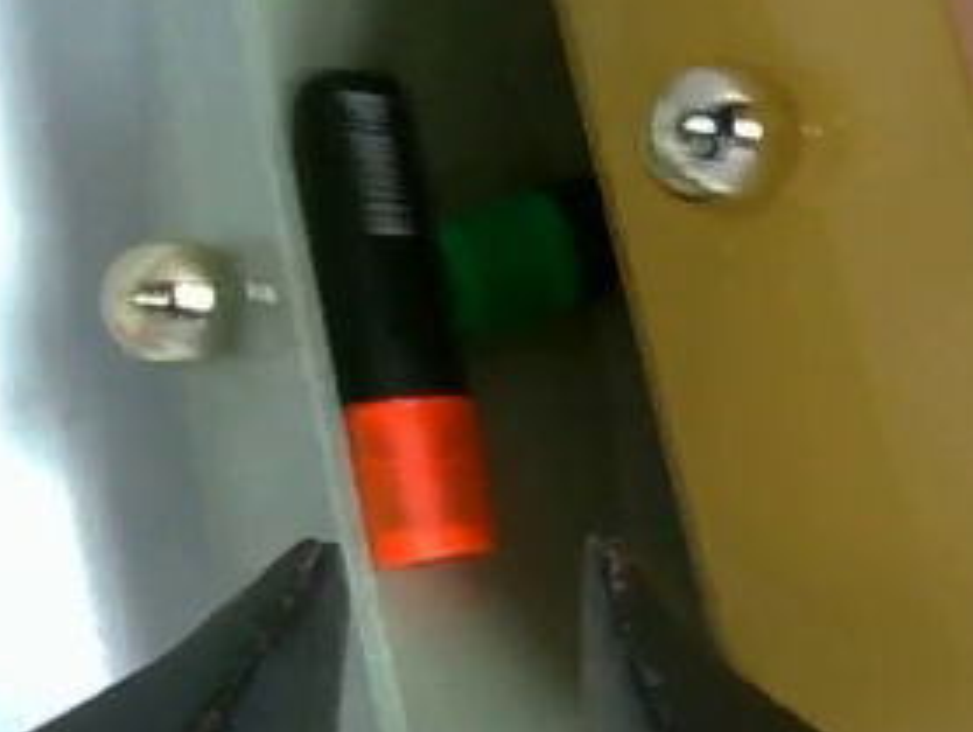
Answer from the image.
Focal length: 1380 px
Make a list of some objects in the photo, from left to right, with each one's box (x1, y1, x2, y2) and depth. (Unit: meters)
1. black and orange marker: [294, 70, 494, 567], 0.272 m
2. green and black marker: [438, 175, 616, 343], 0.303 m

